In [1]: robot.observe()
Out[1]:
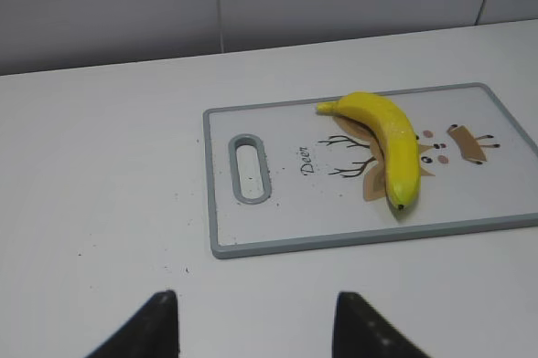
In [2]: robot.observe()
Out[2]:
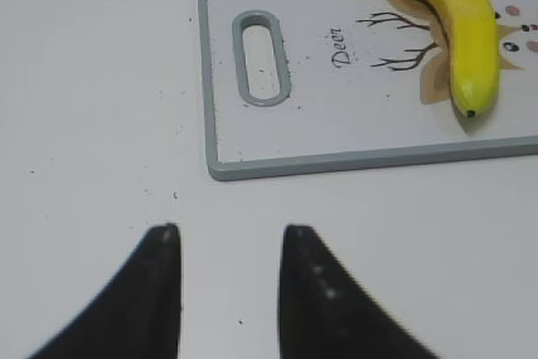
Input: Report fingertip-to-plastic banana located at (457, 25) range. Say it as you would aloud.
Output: fifteen inches
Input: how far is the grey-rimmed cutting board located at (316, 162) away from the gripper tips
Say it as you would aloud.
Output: twelve inches
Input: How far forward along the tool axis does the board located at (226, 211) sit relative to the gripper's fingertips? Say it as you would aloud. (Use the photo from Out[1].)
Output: twelve inches
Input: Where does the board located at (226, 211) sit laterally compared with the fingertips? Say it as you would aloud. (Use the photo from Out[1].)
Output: left: one inch
